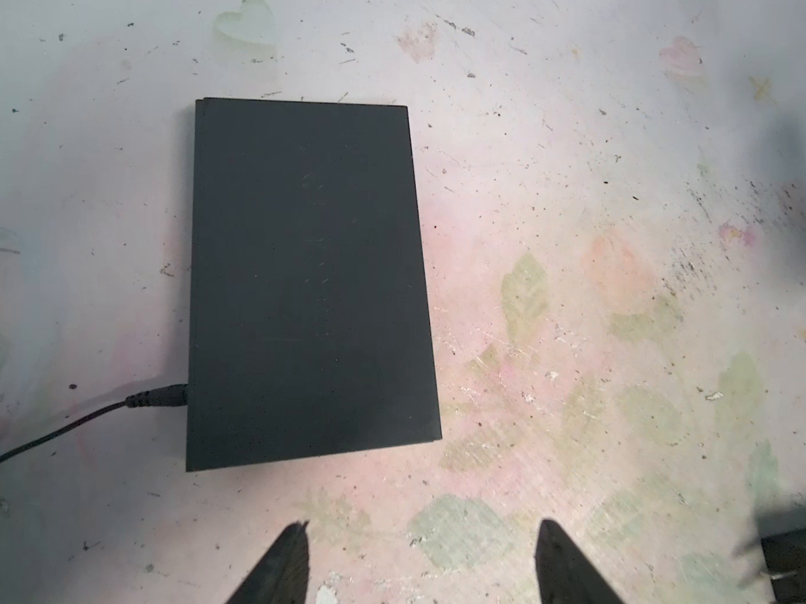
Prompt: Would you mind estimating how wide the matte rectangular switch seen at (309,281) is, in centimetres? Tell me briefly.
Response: Measured across, the matte rectangular switch seen at (309,281) comes to 10.1 centimetres.

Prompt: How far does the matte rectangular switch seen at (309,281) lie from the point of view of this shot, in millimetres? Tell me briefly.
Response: The matte rectangular switch seen at (309,281) sits 175 millimetres from the camera.

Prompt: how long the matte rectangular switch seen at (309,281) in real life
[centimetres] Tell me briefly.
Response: At its longest, the matte rectangular switch seen at (309,281) measures roughly 15.6 centimetres.

